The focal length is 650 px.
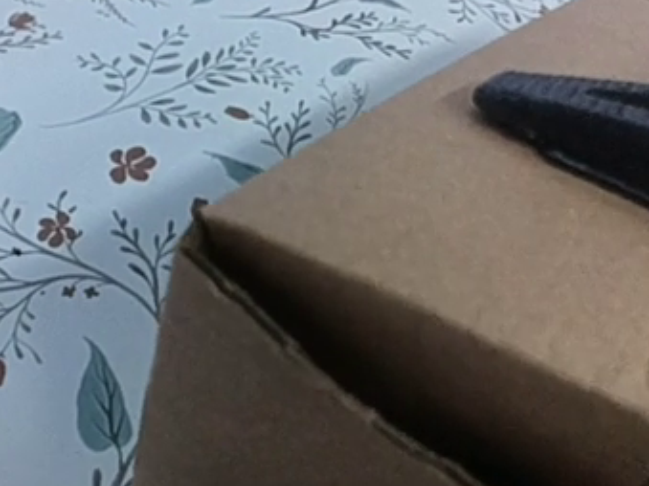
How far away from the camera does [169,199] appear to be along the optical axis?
0.207 meters

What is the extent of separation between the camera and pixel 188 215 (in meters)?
0.205

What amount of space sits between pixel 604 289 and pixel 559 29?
9.1 cm

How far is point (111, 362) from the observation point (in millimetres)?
169

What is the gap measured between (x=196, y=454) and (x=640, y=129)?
0.070 meters

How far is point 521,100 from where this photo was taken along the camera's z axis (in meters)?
0.079

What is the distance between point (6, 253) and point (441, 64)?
0.686 feet

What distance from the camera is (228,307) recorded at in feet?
0.211

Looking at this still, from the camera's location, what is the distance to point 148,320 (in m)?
0.180

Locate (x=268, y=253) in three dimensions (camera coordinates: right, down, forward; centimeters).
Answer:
(-0.5, 0.1, 6.1)

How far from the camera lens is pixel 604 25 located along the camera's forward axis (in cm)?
13.7

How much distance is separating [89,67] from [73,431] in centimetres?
14.3

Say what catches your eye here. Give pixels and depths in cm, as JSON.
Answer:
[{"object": "paper box", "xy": [468, 274], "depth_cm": 5.6}]

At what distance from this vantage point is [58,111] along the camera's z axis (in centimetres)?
21.6

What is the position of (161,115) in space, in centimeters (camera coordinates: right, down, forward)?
(-5.9, -4.6, 22.8)

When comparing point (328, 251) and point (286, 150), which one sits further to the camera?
point (286, 150)

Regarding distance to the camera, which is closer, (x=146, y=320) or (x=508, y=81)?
(x=508, y=81)

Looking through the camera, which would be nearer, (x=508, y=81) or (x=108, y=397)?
(x=508, y=81)
